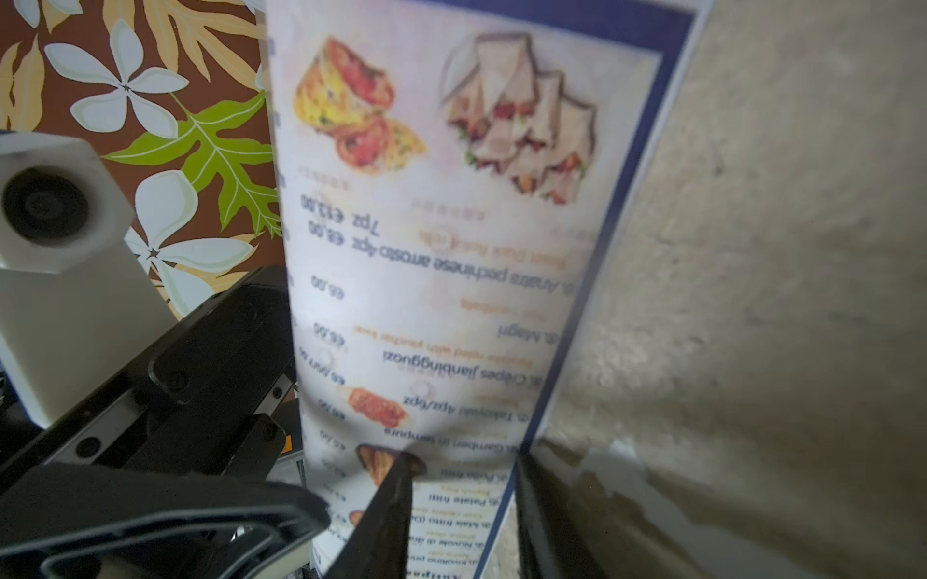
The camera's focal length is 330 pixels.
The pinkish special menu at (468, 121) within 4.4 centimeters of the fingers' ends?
No

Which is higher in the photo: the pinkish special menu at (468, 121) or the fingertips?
The pinkish special menu at (468, 121)

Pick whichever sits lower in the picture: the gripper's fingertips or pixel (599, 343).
The gripper's fingertips

